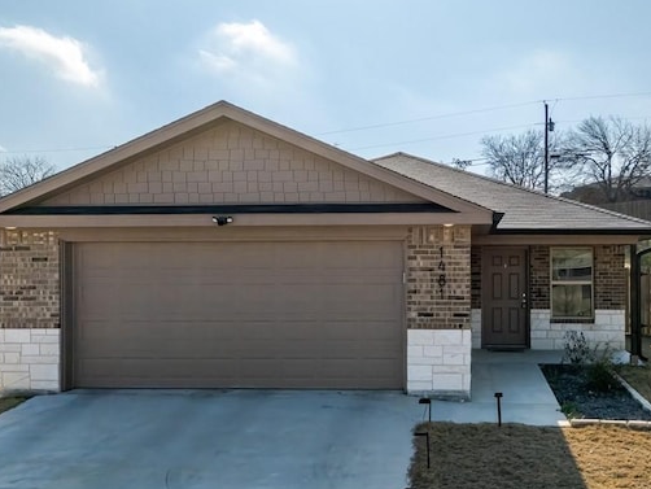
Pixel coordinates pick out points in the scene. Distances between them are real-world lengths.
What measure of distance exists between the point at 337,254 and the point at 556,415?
360 centimetres

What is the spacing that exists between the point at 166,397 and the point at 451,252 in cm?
456

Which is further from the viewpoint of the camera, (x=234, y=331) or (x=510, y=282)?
(x=510, y=282)

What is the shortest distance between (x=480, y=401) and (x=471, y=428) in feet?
4.15

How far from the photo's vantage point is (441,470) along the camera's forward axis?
5.53 m

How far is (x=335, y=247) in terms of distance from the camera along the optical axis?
825 cm

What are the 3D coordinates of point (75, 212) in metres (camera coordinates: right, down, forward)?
(-3.64, -0.48, 8.12)

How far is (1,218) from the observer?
8.07 meters

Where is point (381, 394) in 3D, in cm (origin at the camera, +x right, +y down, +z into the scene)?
(80, 213, 800)

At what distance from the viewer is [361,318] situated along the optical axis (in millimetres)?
8192

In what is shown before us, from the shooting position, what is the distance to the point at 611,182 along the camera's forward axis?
4454cm

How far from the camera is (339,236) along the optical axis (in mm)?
8165

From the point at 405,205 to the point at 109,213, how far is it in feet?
14.0

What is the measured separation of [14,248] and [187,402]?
11.6 feet

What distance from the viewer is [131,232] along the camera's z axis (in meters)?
8.33

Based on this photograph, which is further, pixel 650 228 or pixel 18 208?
pixel 650 228

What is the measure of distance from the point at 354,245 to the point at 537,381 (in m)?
3.72

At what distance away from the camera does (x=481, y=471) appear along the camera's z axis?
5.49m

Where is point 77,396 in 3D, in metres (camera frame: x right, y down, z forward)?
(-3.59, 2.19, 8.16)

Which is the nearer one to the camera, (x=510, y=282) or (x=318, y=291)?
(x=318, y=291)

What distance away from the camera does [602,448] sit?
20.1 feet

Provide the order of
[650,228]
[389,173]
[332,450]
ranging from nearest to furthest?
[332,450]
[389,173]
[650,228]

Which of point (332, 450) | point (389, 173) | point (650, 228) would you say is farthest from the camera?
point (650, 228)
